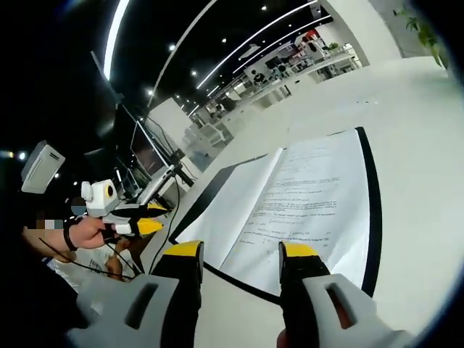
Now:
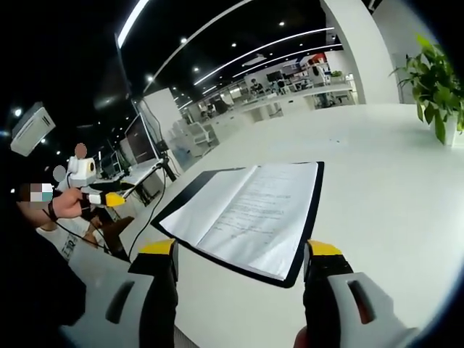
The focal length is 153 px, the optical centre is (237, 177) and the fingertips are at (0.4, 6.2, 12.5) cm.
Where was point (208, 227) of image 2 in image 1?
[233, 240]
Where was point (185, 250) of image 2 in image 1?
[208, 273]
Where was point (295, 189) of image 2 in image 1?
[341, 167]
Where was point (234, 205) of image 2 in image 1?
[263, 204]
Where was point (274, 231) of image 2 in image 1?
[331, 235]
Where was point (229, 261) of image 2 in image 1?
[267, 289]
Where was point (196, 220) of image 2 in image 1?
[217, 230]
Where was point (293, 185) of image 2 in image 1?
[337, 161]
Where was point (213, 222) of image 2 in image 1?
[239, 233]
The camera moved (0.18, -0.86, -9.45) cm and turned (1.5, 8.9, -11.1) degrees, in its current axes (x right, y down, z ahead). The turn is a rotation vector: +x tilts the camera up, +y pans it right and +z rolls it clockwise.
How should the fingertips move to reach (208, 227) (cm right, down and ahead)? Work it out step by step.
Same point in image 1: (233, 240)
Lens distortion: small
With the camera's turn undone = (233, 240) rotated by (-1.5, -8.9, 11.1) degrees = (196, 242)
Disparity in y = 242 - 227 = 15 px
Pixels from centre = 242 - 177 = 65 px
Depth = (focal length * move down - pixels from centre * move ahead) / disparity = (153 * (-0.86) - 65 * (-9.45)) / 15 = (-131.58 - (-614.25)) / 15 = 482.67 / 15 = 32.2 cm
Right of the camera ≈ -6.4 cm
Down from the camera ≈ 11.0 cm
From the fingertips = (right, down, depth) - fingertips = (-6.4, 11.0, 32.2) - (0.4, 6.2, 12.5) = (-6.8, 4.8, 19.7) cm
Between the fingers? no
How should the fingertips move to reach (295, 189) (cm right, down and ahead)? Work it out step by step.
Same point in image 1: (341, 167)
Lens distortion: too large to triangulate
Estimated depth ≈ 31.3 cm
Right of the camera ≈ 12.4 cm
Down from the camera ≈ 2.6 cm
From the fingertips = (right, down, depth) - fingertips = (12.4, 2.6, 31.3) - (0.4, 6.2, 12.5) = (12.0, -3.6, 18.8) cm
Between the fingers? no
